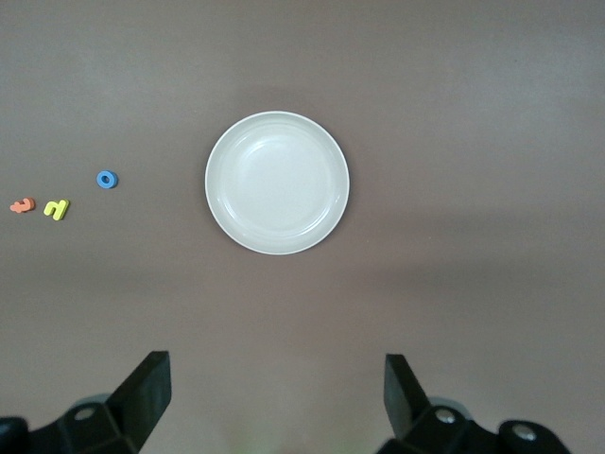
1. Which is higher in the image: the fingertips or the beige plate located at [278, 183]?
the beige plate located at [278, 183]
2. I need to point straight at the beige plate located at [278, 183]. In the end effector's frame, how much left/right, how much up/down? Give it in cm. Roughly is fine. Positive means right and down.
[-2, -8]
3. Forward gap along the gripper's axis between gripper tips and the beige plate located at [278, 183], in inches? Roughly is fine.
15
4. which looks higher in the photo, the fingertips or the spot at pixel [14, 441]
the fingertips
